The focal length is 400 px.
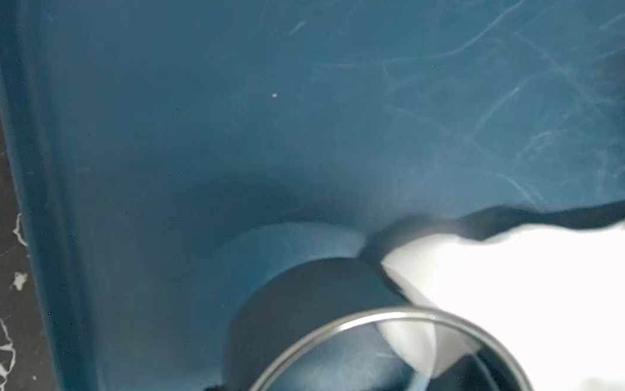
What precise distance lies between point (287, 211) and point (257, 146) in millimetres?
23

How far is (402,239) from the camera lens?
0.454 feet

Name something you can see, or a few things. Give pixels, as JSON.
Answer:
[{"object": "metal ring", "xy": [325, 305]}]

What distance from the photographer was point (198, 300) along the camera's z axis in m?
0.134

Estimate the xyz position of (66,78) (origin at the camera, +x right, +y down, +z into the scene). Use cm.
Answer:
(-8.6, -3.9, 12.4)

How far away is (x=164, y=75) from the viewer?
0.127 meters

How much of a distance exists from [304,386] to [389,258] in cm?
5.0

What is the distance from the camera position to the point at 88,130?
126 mm

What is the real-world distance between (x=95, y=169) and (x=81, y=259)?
3.1 cm

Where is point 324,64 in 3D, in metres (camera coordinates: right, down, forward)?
(0.003, -0.040, 0.132)

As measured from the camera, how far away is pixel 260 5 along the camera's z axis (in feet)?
0.423

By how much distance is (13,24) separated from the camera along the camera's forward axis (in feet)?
0.393

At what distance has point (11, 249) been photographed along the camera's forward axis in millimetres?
127

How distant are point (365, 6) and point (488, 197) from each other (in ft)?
0.228

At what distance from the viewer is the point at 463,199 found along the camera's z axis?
13.9cm
